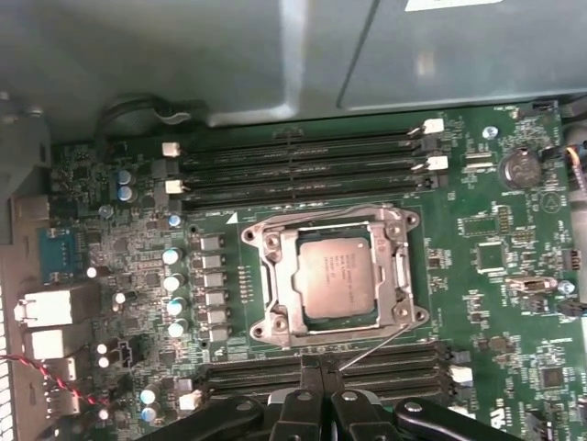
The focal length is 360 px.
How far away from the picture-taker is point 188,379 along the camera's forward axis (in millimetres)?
190

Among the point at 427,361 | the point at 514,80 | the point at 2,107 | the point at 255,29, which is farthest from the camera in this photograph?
the point at 427,361

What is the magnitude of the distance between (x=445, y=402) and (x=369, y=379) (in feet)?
0.140

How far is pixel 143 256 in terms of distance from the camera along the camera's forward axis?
20.9 centimetres

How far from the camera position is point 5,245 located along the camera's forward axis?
17.6 cm

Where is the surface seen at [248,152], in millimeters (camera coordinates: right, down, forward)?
(-26, -42, 207)

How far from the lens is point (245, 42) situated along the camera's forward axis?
0.431 ft

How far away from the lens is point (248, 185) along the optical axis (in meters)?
0.206

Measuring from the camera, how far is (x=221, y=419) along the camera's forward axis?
94 mm

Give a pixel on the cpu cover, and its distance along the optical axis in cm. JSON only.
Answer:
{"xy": [286, 276], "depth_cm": 20.3}

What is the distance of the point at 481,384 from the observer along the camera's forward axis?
0.690 ft

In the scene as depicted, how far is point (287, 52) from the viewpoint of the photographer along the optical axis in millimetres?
139

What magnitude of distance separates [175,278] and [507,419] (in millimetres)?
209

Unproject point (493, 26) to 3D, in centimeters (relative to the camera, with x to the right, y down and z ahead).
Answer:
(7.1, -7.1, 12.8)

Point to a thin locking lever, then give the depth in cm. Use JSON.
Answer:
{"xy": [375, 346], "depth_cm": 20.8}

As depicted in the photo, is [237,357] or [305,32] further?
[237,357]

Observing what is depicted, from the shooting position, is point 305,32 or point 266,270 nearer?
point 305,32

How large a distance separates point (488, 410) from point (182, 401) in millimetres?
174

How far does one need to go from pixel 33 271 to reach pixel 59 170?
5.9cm
